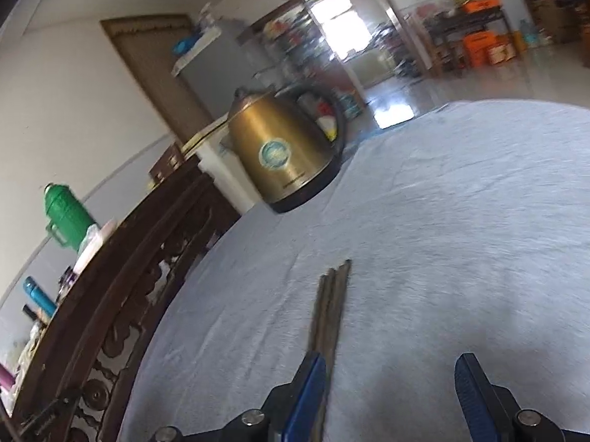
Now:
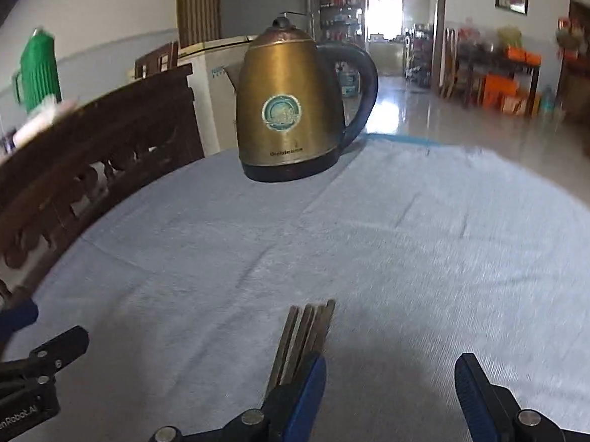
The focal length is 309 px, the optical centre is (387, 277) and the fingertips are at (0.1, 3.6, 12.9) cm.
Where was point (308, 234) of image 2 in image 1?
[326, 227]
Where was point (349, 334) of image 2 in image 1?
[366, 276]
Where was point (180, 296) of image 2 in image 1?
[246, 308]
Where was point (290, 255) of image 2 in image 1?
[317, 246]
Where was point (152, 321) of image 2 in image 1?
[229, 335]
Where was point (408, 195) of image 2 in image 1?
[396, 167]
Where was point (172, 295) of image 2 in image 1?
[241, 311]
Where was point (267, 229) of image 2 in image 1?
[297, 238]
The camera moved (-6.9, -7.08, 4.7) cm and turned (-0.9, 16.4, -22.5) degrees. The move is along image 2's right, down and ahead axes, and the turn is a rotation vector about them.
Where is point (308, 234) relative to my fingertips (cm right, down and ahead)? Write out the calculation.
In image 1: (326, 227)
Lens distortion: small
Without the rotation = (326, 227) rotated by (0.9, -16.4, 22.5) degrees = (256, 177)
Parallax in y = 177 - 234 = -57 px
Pixels from centre = 177 - 277 = -100 px
Depth = (focal length * move down - pixels from centre * move ahead) / parallax = (309 * (-7.08) - (-100) * 4.7) / (-57) = (-2187.72 - (-470)) / (-57) = -1717.72 / (-57) = 30.1 cm
Right of the camera: about -8.0 cm
Down from the camera: about -4.3 cm
From the fingertips = (right, down, depth) - fingertips = (-8.0, -4.3, 30.1) - (0.1, 3.6, 12.9) = (-8.1, -7.9, 17.2) cm
Would the fingertips close on that exact spot? no
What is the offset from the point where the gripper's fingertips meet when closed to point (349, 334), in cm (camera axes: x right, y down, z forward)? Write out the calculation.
In image 1: (366, 276)
Lens distortion: small
Without the rotation = (366, 276) rotated by (0.9, -16.4, 22.5) degrees = (278, 245)
Parallax in y = 245 - 334 = -89 px
Pixels from centre = 245 - 277 = -32 px
Depth = (focal length * move down - pixels from centre * move ahead) / parallax = (309 * (-7.08) - (-32) * 4.7) / (-89) = (-2187.72 - (-150.4)) / (-89) = -2037.32 / (-89) = 22.9 cm
Right of the camera = (x - centre x) * depth / focal length = (349 - 387) * 22.9 / 309 = -2.8 cm
Down from the camera = (y - centre y) * depth / focal length = (334 - 277) * 22.9 / 309 = 4.2 cm
From the fingertips = (right, down, depth) - fingertips = (-2.8, 4.2, 22.9) - (0.1, 3.6, 12.9) = (-2.9, 0.6, 10.0) cm
Would the fingertips close on that exact spot? no
